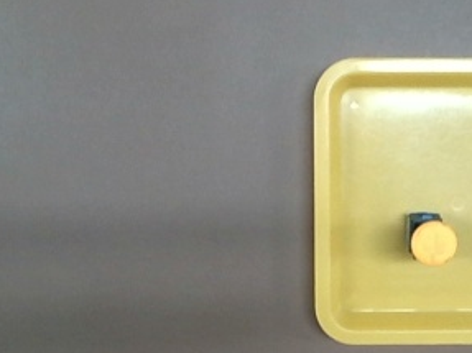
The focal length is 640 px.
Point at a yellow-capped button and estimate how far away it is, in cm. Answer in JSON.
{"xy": [433, 242], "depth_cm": 53.7}
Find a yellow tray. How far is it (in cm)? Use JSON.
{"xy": [415, 135], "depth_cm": 59.9}
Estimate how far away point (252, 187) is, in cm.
60.6
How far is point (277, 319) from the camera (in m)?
0.63
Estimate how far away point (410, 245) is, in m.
0.59
